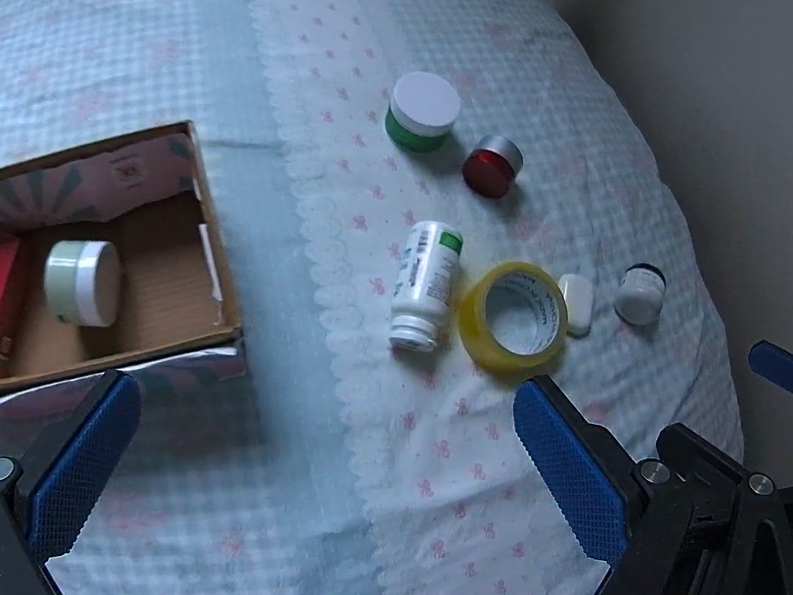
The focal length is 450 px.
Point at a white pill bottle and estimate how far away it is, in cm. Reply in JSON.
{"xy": [431, 255], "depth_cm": 39.3}
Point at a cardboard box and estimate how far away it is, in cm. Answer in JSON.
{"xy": [134, 190], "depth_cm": 38.0}
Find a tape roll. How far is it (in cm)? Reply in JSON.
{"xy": [511, 318], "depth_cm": 42.9}
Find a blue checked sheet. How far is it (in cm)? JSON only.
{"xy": [330, 529], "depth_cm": 33.4}
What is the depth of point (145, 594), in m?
0.28
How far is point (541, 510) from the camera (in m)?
0.35
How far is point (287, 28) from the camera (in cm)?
54.3
